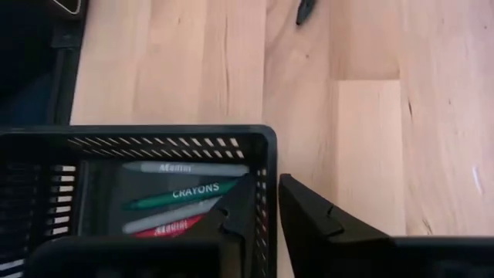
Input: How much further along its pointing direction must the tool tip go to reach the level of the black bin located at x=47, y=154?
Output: The axial distance from the jaws to the black bin located at x=47, y=154 is 0.047 m.
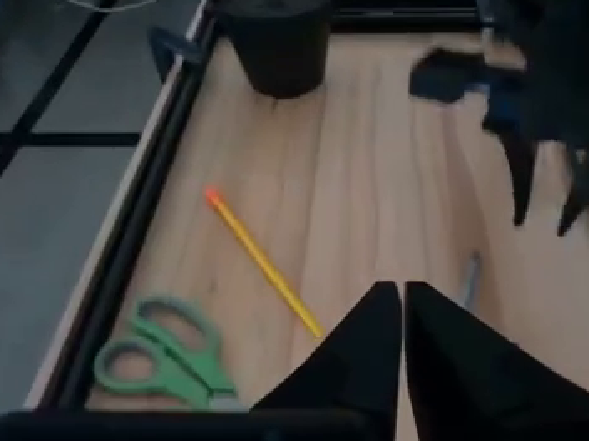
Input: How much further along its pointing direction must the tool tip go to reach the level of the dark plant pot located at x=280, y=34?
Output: The axial distance from the jaws to the dark plant pot located at x=280, y=34 is 0.418 m.
